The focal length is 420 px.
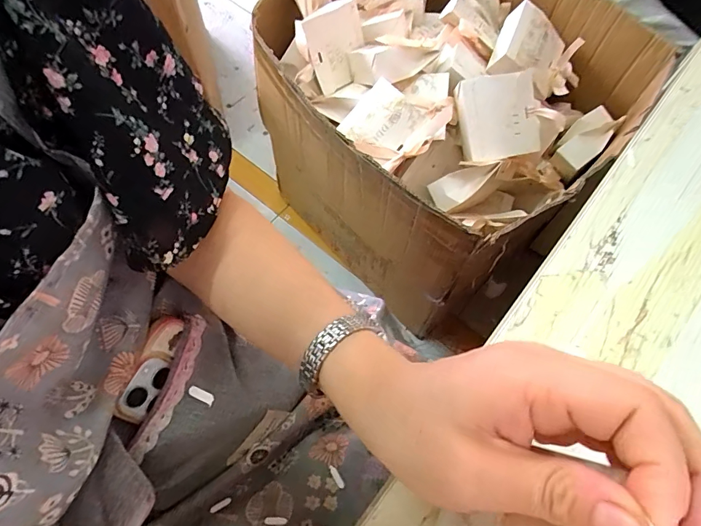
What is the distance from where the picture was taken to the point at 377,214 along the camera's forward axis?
0.685 metres

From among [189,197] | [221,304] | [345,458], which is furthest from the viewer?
[345,458]

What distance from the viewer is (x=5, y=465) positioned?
192 mm

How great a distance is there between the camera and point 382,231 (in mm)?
717

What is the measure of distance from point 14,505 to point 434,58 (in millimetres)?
730

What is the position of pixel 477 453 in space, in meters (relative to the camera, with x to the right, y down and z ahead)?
(0.043, 0.065, 0.143)

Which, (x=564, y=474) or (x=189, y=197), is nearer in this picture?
(x=564, y=474)

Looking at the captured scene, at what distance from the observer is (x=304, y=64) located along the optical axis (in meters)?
0.736

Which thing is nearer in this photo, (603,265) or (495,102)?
(603,265)

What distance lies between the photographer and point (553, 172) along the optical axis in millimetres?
784

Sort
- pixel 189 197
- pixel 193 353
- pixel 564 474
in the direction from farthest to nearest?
pixel 193 353, pixel 189 197, pixel 564 474

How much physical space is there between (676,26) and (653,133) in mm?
622

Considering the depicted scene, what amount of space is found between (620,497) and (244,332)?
0.687 feet

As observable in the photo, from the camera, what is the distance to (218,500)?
344 millimetres

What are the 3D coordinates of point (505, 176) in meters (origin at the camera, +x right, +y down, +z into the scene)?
(0.243, -0.136, 0.660)

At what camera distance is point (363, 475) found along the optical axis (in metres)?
0.345

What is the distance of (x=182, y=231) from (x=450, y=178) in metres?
0.481

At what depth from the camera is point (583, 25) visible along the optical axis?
2.641 feet

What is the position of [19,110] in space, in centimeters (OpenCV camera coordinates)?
(-14.7, -6.8, 18.7)

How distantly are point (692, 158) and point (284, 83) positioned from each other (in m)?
0.546

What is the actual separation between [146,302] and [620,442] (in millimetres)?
284

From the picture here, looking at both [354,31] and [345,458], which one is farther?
[354,31]

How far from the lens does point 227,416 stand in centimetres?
31.4
